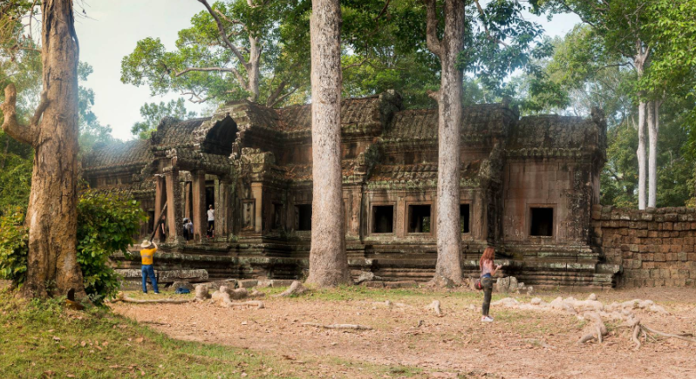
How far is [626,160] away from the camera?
3656 centimetres

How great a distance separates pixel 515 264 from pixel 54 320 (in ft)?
44.9

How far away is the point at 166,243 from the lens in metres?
19.5

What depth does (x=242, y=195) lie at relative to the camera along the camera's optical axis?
21.5 meters

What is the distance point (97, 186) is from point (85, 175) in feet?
1.98

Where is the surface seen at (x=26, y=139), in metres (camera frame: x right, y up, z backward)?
(-3.74, 0.58, -8.78)

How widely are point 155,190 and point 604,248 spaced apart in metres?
13.2

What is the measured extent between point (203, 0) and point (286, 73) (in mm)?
4850

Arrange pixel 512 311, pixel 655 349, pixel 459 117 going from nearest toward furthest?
pixel 655 349
pixel 512 311
pixel 459 117

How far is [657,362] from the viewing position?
877 centimetres

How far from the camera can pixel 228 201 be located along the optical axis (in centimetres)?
2166

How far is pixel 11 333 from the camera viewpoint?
752 centimetres

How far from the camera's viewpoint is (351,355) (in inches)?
356

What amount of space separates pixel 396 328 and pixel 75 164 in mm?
5044

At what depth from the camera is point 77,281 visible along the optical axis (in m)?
8.78

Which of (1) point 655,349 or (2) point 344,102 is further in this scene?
(2) point 344,102

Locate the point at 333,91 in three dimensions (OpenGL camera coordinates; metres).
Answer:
(-0.31, 2.08, -16.05)

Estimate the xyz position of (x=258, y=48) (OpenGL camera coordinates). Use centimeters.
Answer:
(-378, 597, -3191)

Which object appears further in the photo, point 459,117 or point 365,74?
point 365,74

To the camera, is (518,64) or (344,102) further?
(344,102)

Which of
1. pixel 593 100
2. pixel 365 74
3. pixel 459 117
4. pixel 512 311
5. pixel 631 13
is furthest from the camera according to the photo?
pixel 593 100

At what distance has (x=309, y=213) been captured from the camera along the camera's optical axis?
918 inches

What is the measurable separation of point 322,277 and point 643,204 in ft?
57.9
